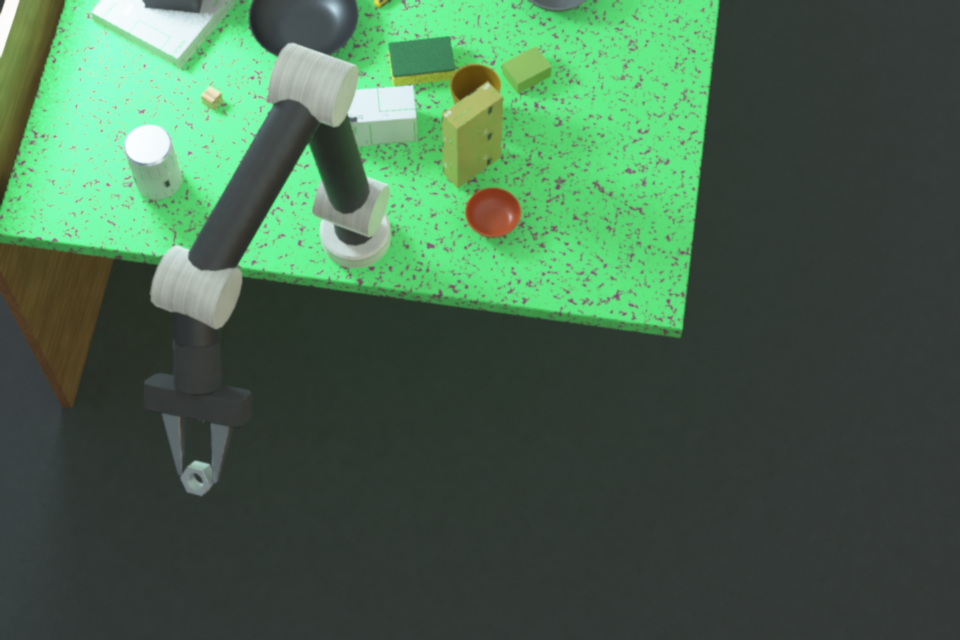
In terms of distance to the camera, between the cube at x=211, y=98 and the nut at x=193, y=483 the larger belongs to the cube.
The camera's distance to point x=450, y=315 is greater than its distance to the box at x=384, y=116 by 0.68 m.
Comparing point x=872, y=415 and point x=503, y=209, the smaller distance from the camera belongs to point x=503, y=209.
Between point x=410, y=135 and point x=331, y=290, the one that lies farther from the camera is point x=331, y=290.
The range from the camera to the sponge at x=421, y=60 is 2.81 m.
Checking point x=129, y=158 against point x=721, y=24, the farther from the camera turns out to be point x=721, y=24.
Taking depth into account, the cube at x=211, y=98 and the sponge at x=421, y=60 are 0.34 m apart.
